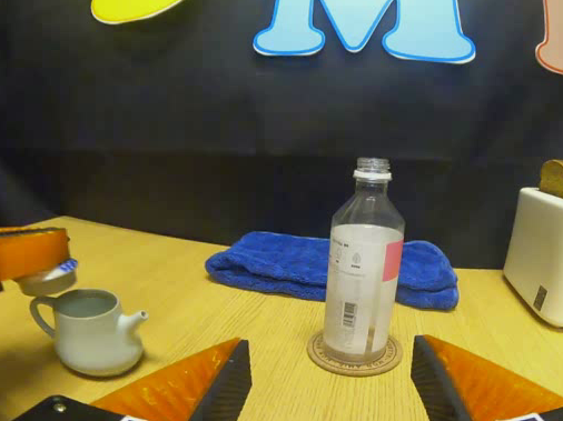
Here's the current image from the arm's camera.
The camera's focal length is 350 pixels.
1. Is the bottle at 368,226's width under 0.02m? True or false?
false
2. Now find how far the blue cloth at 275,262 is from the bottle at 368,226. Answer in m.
I get 0.218m.
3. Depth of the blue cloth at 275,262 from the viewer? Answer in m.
Roughly 0.430m from the viewpoint.
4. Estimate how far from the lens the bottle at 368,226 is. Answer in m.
Roughly 0.249m.
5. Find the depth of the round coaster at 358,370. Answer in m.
Somewhere near 0.258m.
